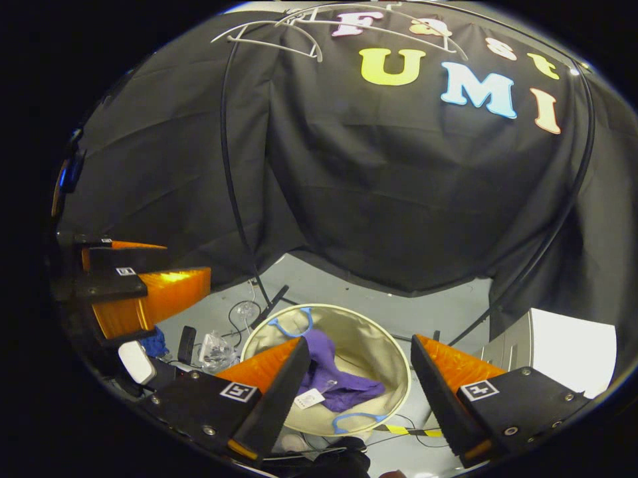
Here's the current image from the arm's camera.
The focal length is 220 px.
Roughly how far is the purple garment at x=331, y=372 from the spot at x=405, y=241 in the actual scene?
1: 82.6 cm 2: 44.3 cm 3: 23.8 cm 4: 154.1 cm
1

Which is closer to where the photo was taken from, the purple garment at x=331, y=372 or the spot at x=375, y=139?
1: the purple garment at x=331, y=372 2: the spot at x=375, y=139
1

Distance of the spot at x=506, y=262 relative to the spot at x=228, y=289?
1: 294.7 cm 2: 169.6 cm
2

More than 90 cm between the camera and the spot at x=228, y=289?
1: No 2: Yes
2

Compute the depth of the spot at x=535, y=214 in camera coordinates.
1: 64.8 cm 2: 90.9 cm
1

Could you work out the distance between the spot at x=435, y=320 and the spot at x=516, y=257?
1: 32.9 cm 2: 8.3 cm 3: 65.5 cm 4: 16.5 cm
3

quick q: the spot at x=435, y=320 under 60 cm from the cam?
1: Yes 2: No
2

